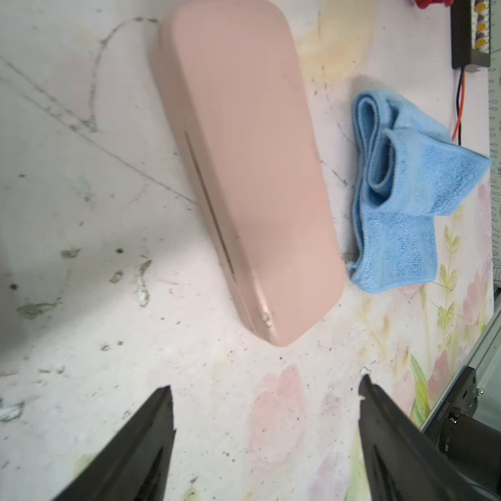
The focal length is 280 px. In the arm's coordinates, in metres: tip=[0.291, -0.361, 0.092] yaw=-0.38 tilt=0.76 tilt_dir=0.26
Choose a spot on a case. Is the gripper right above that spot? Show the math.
Case: pixel (246, 173)
Spot straight below the gripper: (187, 338)
Gap right in the image ≈ 0.019 m
Gap up in the image ≈ 0.082 m
Image right, in the arm's axes = (cos(yaw), sin(yaw)) = (cos(-0.38), sin(-0.38)) = (0.929, -0.371)
Image up, in the arm's axes = (-sin(yaw), cos(yaw)) = (0.371, 0.929)
Move = gap right × image right + gap up × image up = 0.019 × (0.929, -0.371) + 0.082 × (0.371, 0.929) = (0.048, 0.069) m
Target = tip + move = (0.291, -0.361) + (0.048, 0.069) = (0.339, -0.292) m
Length of the move = √(0.048² + 0.069²) = 0.084 m
Lined up (within 0.02 m)? 0.084 ≥ 0.02, so no
